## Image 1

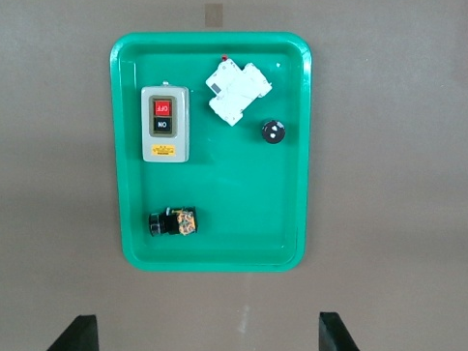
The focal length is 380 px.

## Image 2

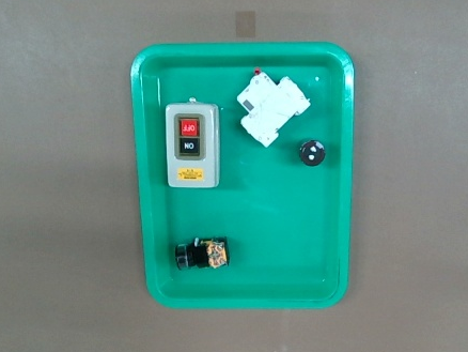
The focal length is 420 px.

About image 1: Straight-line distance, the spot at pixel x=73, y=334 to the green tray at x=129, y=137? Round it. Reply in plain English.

The segment joining the spot at pixel x=73, y=334 and the green tray at x=129, y=137 has a length of 0.40 m.

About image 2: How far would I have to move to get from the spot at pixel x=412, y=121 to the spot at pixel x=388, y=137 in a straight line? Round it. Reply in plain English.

The 3D distance between the spot at pixel x=412, y=121 and the spot at pixel x=388, y=137 comes to 0.04 m.

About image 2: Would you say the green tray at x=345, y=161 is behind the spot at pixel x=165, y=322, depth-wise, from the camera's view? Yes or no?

no

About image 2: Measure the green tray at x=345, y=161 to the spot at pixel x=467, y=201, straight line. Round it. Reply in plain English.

The distance from the green tray at x=345, y=161 to the spot at pixel x=467, y=201 is 0.17 m.

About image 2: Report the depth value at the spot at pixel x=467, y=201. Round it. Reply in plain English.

The spot at pixel x=467, y=201 appears at a camera distance of 0.51 m.

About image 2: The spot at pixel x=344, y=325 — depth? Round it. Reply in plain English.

From the lens, the spot at pixel x=344, y=325 is about 0.55 m away.

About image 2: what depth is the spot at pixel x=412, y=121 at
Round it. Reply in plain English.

The camera is separated from the spot at pixel x=412, y=121 by 0.50 m.

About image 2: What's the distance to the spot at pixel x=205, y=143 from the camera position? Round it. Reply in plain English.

The spot at pixel x=205, y=143 sits 0.49 m from the camera.

